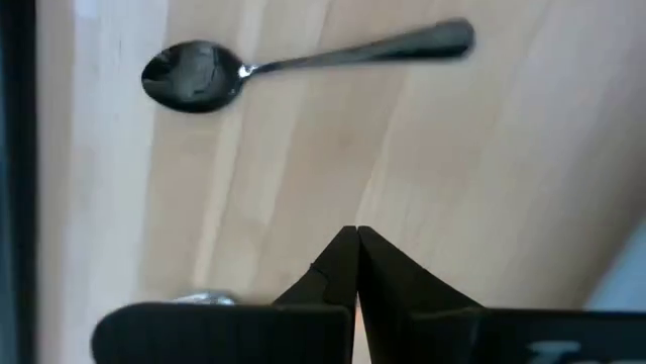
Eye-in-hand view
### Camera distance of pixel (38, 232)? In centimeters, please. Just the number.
25.2

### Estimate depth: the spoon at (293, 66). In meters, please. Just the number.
0.167

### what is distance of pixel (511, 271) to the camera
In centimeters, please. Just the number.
16.3

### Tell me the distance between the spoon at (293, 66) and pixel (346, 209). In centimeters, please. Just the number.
8.0

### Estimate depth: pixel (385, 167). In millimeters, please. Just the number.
168

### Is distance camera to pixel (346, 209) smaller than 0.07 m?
nope

